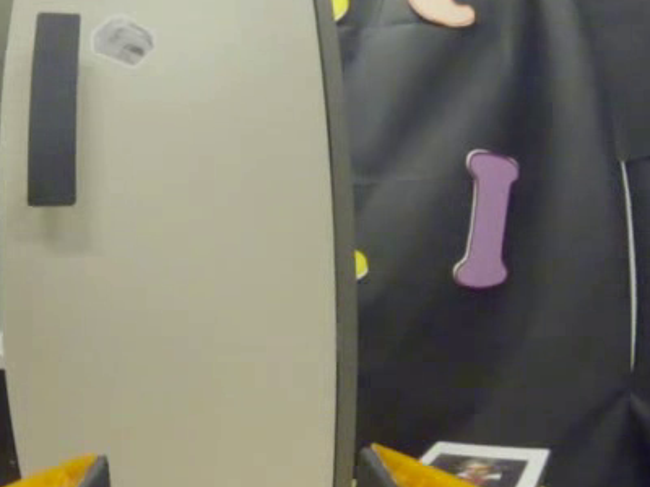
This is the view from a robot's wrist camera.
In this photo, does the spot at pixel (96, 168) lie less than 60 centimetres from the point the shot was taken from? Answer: yes
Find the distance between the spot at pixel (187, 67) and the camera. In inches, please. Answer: approximately 14.0 inches
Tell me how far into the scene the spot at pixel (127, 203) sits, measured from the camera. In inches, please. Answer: approximately 13.1 inches
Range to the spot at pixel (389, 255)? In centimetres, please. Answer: approximately 95.8 centimetres
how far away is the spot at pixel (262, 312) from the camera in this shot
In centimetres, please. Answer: approximately 37.6 centimetres
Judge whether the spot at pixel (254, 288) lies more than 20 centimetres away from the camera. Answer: yes
